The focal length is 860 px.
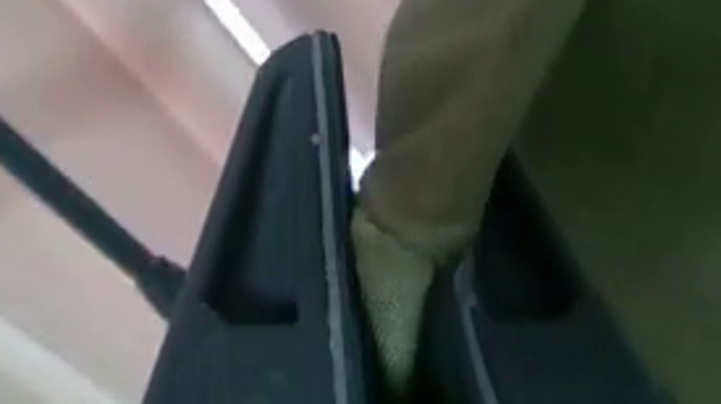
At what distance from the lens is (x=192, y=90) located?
0.720 metres

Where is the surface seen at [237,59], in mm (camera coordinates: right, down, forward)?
(-106, -123, 713)

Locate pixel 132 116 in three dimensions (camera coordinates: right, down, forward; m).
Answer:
(-0.197, -0.074, 0.715)

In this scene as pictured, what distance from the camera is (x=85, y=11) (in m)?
0.642

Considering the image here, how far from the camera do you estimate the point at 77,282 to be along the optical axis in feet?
2.644

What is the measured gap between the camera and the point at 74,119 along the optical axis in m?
0.694

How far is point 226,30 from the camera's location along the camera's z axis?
69.3 centimetres

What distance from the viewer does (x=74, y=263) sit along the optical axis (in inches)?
31.25

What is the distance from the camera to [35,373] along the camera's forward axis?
0.862 metres

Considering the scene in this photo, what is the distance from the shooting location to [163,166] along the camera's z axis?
0.757 metres

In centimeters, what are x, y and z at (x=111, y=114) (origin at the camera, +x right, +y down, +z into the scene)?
(-21.2, -7.5, 70.5)

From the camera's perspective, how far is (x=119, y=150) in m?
0.729
